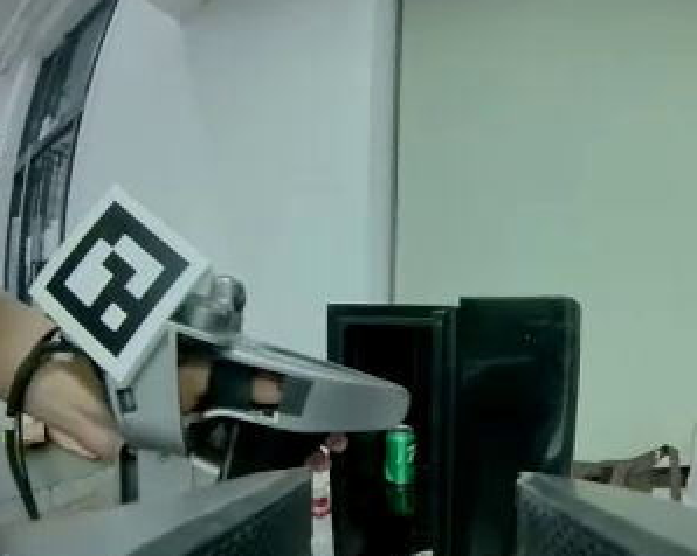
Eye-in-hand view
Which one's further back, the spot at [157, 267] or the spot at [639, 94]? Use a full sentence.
Checking the spot at [157, 267] against the spot at [639, 94], the farther from the camera turns out to be the spot at [639, 94].
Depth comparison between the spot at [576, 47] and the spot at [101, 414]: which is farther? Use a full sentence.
Of the spot at [576, 47] and the spot at [101, 414], the one sitting further away is the spot at [576, 47].
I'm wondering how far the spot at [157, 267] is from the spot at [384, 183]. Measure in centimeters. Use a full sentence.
Between the spot at [384, 183] and the spot at [157, 267], the distance is 114.9 centimeters.
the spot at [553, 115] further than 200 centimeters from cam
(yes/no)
no
